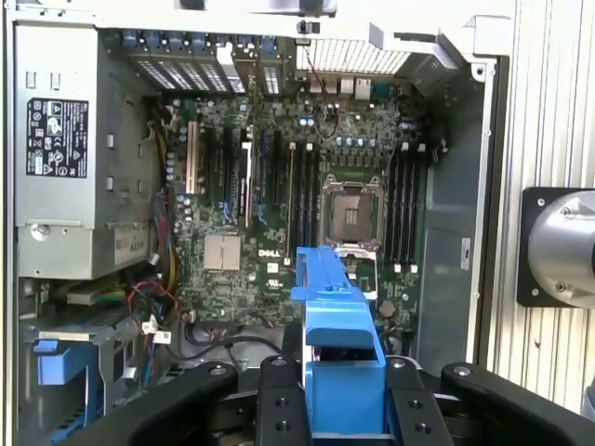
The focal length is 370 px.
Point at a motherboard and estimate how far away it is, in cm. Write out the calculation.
Pixel: (271, 177)
Endpoints: (174, 200), (423, 207)
Apparent size = √((423 - 174)² + (207 - 200)²) = 249 px
True size ≈ 30.9 cm
Distance from the camera = focal length × true size / apparent size = 370 × 30.9 / 249 = 45.9 cm
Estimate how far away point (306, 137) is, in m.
0.452
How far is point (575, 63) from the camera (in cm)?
47.4
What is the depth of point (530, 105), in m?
0.477
